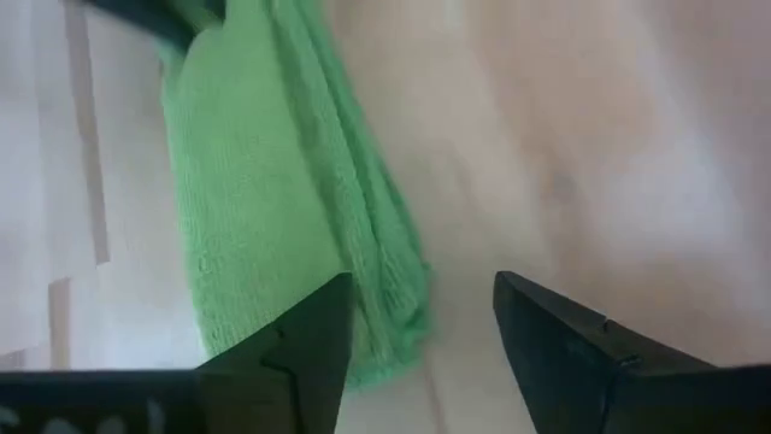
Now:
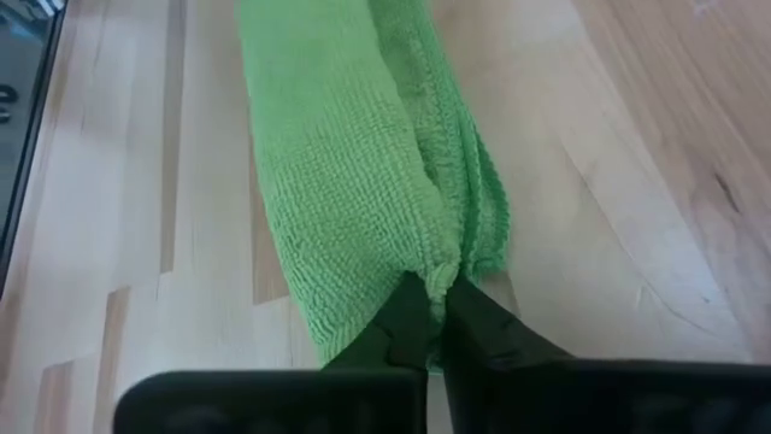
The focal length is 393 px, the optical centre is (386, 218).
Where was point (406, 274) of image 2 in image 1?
moved
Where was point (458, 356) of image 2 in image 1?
on the gripper
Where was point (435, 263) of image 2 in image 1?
moved
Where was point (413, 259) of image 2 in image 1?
moved
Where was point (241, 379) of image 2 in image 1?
on the gripper
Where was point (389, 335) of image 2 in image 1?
on the gripper
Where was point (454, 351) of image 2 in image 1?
on the gripper
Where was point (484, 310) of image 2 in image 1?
on the gripper
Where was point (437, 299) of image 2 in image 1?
on the gripper
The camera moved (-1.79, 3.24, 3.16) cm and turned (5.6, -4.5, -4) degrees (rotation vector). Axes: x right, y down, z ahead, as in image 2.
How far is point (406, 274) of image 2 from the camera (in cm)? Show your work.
Same point in image 1: it moved, so can't triangulate
Depth by eye ≈ 10.1 cm
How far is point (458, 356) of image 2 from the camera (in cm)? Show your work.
Same point in image 1: it moves with the camera, so can't triangulate
Depth by eye ≈ 7.7 cm
